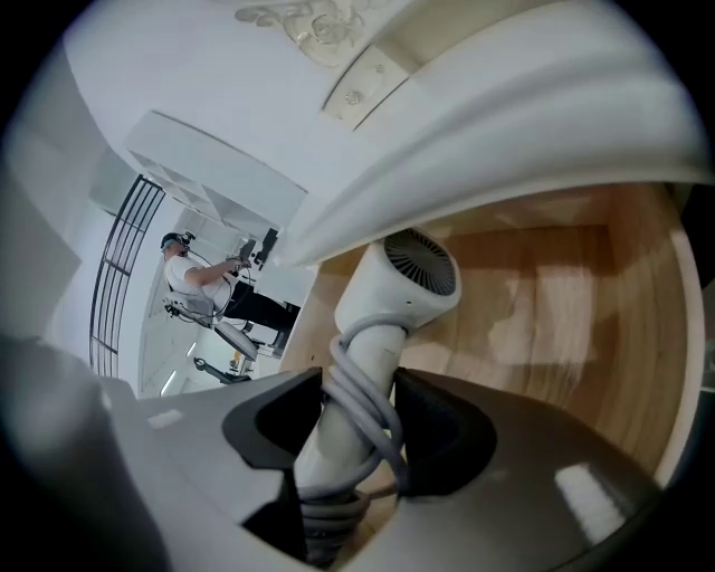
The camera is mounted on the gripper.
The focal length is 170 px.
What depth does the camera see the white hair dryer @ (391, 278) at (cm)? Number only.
8.4

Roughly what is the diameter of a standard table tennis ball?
About 40 mm

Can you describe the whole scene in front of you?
My gripper is holding a white hair dryer with its grey cord wound around the handle, over a wooden-bottomed compartment in white furniture. In the background, someone in a white T-shirt, dark trousers and headgear is in a bright, white-walled room. The view is tilted and strongly curved by a wide-angle lens.

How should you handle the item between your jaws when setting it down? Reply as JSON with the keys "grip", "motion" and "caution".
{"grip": "hold the handle firmly without crushing the cord", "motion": "lower it gently onto the wooden surface before opening the jaws", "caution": "avoid knocking the vented end or snagging the cord"}

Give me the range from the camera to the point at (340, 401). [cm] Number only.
7.6

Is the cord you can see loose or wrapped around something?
It is wrapped around the handle.

